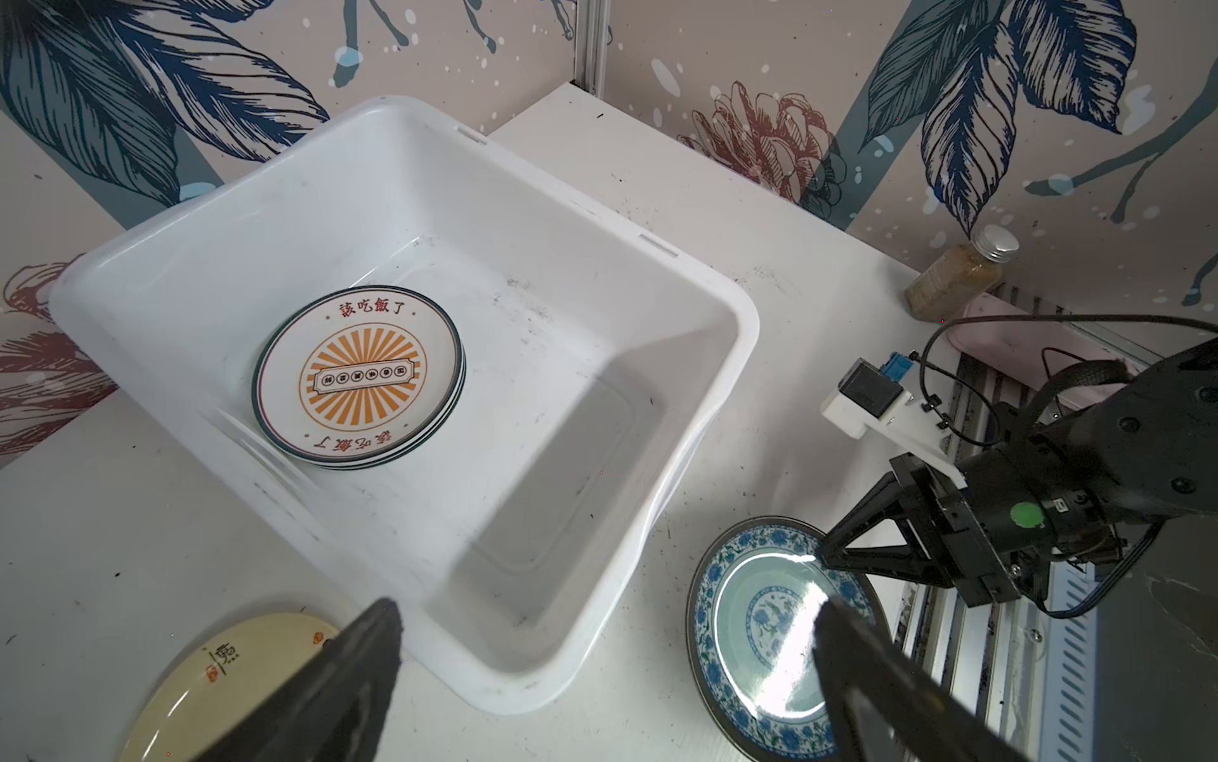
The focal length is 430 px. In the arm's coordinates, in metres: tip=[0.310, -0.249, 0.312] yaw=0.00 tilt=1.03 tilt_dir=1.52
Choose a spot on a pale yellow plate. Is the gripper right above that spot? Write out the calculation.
Pale yellow plate: at (222, 681)
Where the gripper would land: (576, 645)
Gap right in the image ≈ -0.252 m
Gap up in the image ≈ -0.016 m
Image right, in the arm's axes = (cos(yaw), sin(yaw)) = (cos(0.00), sin(0.00)) = (1.000, 0.000)
Image up, in the arm's axes = (-sin(yaw), cos(yaw)) = (0.000, 1.000)
Move = gap right × image right + gap up × image up = -0.252 × (1.000, 0.000) + (-0.016) × (0.000, 1.000) = (-0.252, -0.016) m
Target = tip + move = (0.310, -0.249) + (-0.252, -0.016) = (0.058, -0.265) m
Distance to move = √((-0.252)² + (-0.016)²) = 0.253 m
Lined up (within 0.02 m)? 0.253 ≥ 0.02, so no
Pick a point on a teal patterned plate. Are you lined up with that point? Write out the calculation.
Teal patterned plate: at (763, 583)
Where the gripper would land: (576, 645)
Gap right in the image ≈ 0.144 m
Gap up in the image ≈ 0.041 m
Image right, in the arm's axes = (cos(yaw), sin(yaw)) = (cos(0.00), sin(0.00)) = (1.000, 0.000)
Image up, in the arm's axes = (-sin(yaw), cos(yaw)) = (0.000, 1.000)
Move = gap right × image right + gap up × image up = 0.144 × (1.000, 0.000) + 0.041 × (0.000, 1.000) = (0.144, 0.041) m
Target = tip + move = (0.310, -0.249) + (0.144, 0.041) = (0.454, -0.208) m
Distance to move = √(0.144² + 0.041²) = 0.150 m
Lined up (within 0.02 m)? 0.150 ≥ 0.02, so no
